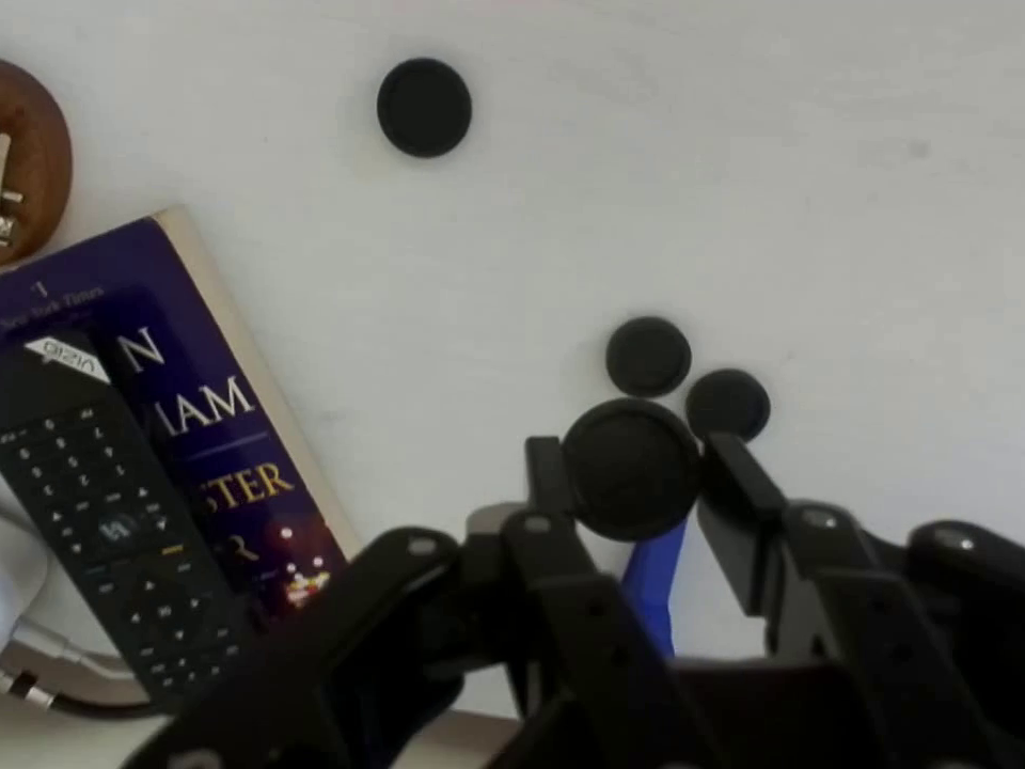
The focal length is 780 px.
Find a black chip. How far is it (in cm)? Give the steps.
Position in the image: (631, 455)
Edges: (618, 400), (651, 537)
Span in the image = sqrt((651 - 618)^2 + (537 - 400)^2) = 141 px
Physical span: about 2.9 cm
Distance from the camera = focal length * physical span / span in the image = 780 * 2.9 / 141 = 16.0 cm
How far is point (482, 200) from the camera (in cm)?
27.3
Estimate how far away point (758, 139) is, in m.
0.261
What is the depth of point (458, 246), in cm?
28.0
